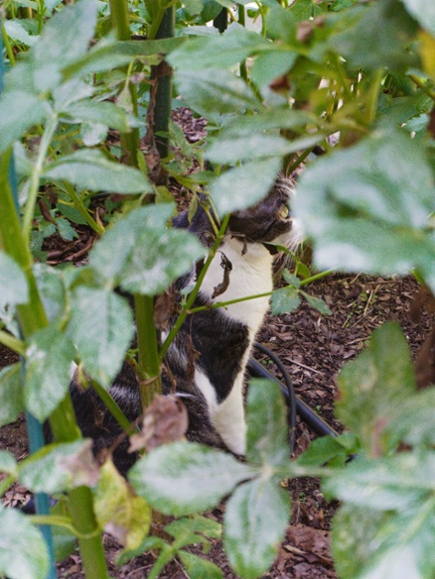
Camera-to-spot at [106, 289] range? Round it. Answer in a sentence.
As far as I can tell, the spot at [106, 289] is 63 cm from the camera.
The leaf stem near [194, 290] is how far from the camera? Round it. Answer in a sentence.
Along the camera's viewing axis, the leaf stem near [194, 290] is 99 cm out.
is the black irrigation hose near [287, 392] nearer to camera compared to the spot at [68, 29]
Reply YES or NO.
NO.
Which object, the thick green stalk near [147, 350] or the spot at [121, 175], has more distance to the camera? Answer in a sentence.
Checking the thick green stalk near [147, 350] against the spot at [121, 175], the farther from the camera turns out to be the thick green stalk near [147, 350].
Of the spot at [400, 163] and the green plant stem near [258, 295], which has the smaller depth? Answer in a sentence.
Between the spot at [400, 163] and the green plant stem near [258, 295], the lens is nearest to the spot at [400, 163].
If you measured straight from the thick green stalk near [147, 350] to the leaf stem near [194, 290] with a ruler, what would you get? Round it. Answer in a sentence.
A straight line from the thick green stalk near [147, 350] to the leaf stem near [194, 290] would be 8 cm long.
